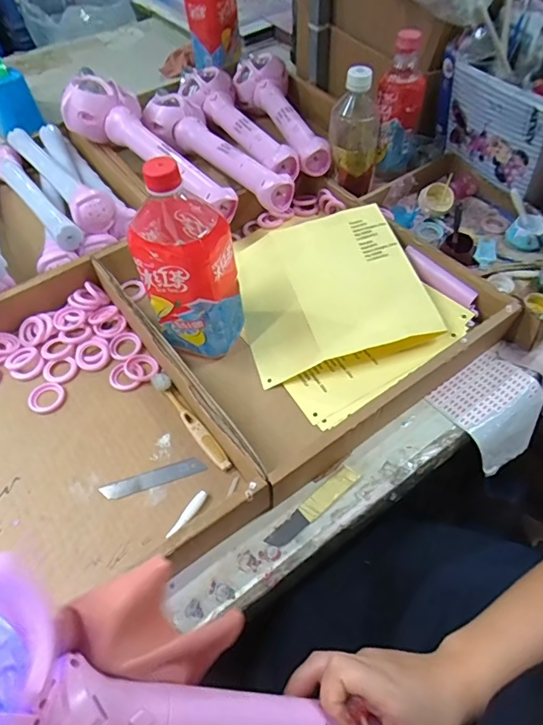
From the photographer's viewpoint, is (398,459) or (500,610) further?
(398,459)

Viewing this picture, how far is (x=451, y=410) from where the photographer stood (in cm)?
50.8

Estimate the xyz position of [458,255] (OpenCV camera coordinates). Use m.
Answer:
(0.233, -0.133, 0.597)

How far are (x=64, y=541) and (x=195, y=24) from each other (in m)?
0.90

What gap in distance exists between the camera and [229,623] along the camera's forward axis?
29.5 cm

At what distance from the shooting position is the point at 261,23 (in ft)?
3.37

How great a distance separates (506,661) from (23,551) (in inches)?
15.67

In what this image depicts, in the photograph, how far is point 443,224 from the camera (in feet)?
2.23

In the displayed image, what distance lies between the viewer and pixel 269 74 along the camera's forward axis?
0.80 m

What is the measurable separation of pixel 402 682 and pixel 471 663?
0.06m

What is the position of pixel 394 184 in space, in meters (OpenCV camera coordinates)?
(0.174, -0.251, 0.675)

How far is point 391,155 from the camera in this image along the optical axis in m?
0.68

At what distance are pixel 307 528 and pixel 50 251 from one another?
451 millimetres

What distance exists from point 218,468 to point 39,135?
62.6 centimetres

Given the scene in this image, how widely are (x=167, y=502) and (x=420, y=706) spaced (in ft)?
0.84

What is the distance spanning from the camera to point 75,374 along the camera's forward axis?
539 millimetres

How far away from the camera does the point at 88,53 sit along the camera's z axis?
1.05m

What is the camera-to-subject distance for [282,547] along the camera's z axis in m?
0.43

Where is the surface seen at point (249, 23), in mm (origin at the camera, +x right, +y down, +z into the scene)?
(-50, -748, 1057)

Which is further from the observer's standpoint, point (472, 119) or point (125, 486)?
point (472, 119)

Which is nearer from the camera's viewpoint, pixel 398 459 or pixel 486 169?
pixel 398 459

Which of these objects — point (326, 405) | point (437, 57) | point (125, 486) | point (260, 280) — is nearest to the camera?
point (125, 486)

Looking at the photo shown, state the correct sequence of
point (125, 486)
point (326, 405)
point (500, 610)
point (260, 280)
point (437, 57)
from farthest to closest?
point (437, 57)
point (260, 280)
point (326, 405)
point (125, 486)
point (500, 610)
